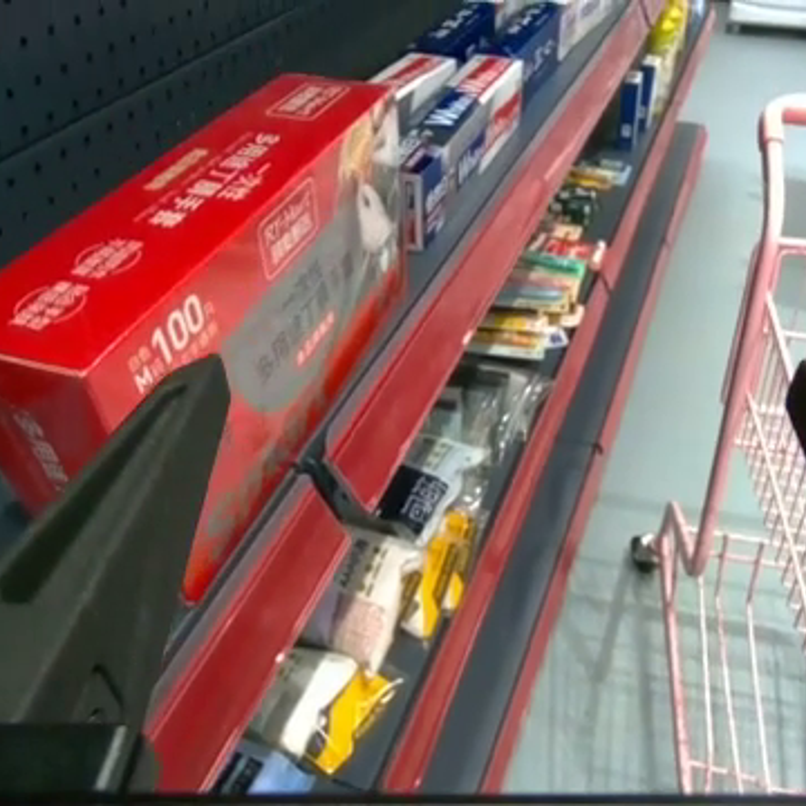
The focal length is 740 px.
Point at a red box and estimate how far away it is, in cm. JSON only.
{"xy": [231, 258], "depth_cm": 25.8}
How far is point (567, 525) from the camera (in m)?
1.261
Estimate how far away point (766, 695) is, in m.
1.193
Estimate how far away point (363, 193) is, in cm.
34.9
